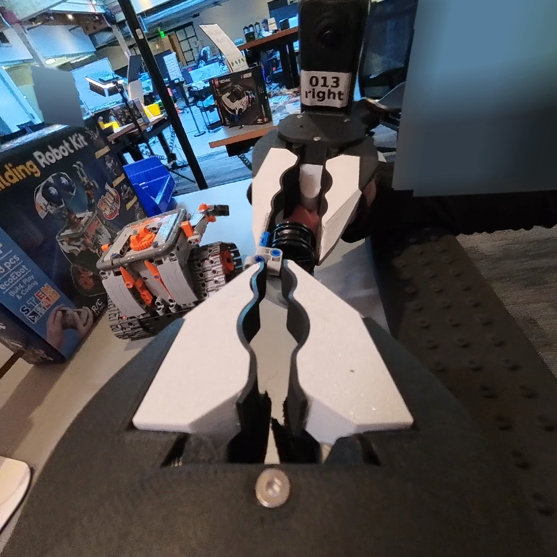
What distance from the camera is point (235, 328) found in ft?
0.293

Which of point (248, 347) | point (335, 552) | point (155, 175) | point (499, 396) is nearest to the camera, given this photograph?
point (335, 552)

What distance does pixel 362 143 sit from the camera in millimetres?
233

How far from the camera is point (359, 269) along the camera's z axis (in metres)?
0.361

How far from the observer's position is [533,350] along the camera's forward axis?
21.4cm

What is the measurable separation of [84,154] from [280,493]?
0.538 meters

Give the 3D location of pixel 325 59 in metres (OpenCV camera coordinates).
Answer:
(0.034, -0.161, 0.217)

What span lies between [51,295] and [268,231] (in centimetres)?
33.7

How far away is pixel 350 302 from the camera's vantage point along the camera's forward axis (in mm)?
321

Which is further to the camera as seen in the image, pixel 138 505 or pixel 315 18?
pixel 315 18

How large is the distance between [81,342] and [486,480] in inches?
18.19

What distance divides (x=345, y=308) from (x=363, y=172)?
143 mm

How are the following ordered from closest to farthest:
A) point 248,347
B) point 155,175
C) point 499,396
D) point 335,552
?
point 335,552 < point 248,347 < point 499,396 < point 155,175

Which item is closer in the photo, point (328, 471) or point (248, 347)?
point (328, 471)

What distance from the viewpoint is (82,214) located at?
41.3cm

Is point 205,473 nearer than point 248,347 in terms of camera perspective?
Yes

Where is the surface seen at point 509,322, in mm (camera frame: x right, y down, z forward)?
(193, 37, 236)

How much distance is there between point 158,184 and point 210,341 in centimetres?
77.1

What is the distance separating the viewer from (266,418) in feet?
0.778

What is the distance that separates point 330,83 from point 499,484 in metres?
0.265

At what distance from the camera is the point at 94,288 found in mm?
419

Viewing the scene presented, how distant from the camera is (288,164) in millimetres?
214

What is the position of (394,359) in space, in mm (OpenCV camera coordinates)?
(33, 23, 79)
